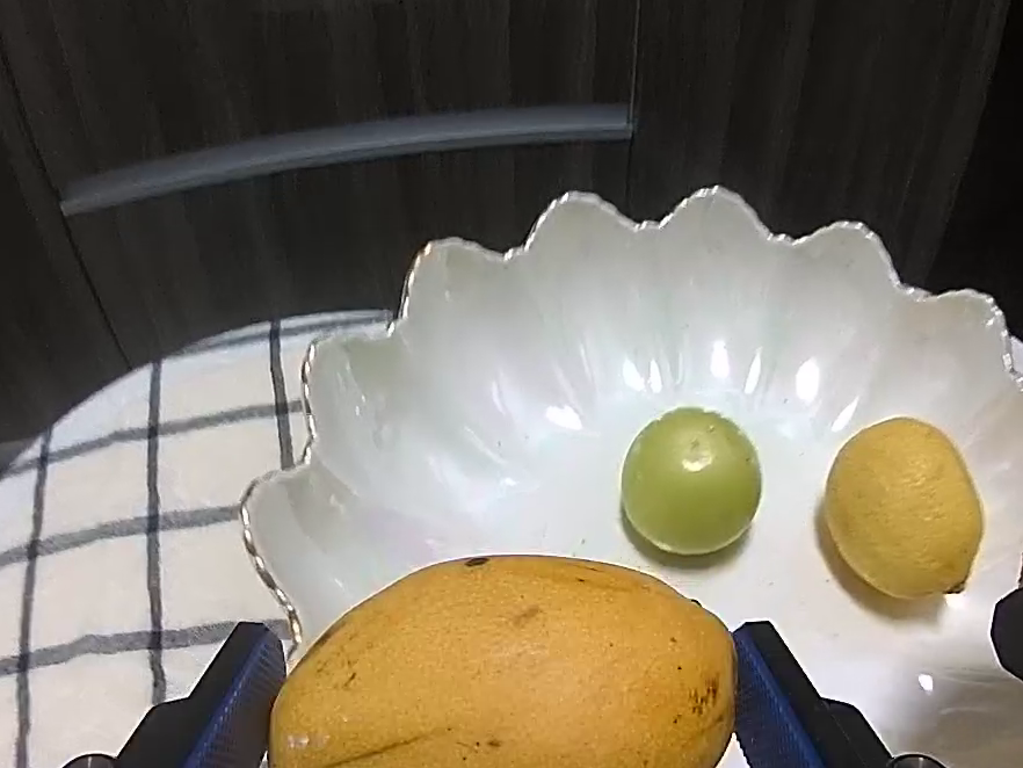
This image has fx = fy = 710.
Set the gripper width for the green round fruit: how wide is it? Tell me briefly.
Answer: The green round fruit: about 47 millimeters.
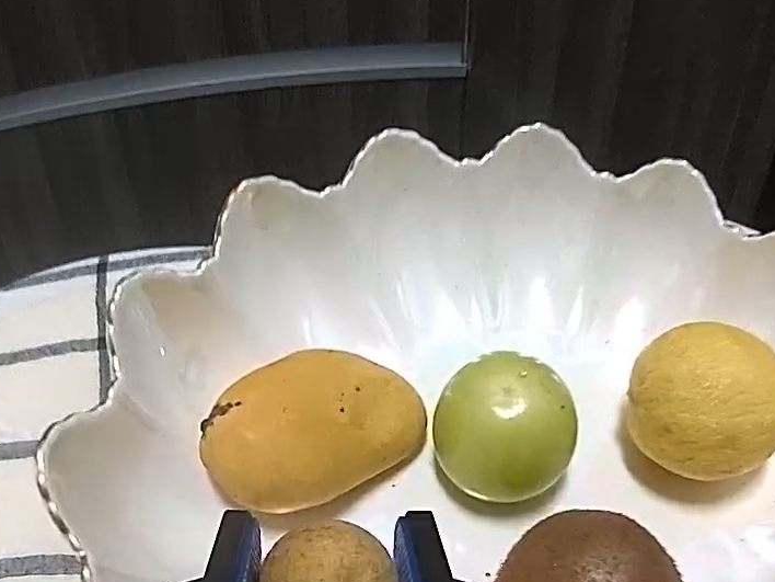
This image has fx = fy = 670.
Set the gripper width for the mango at (312,424): how wide is it? Tell me briefly.
Answer: The mango at (312,424): about 48 millimeters.
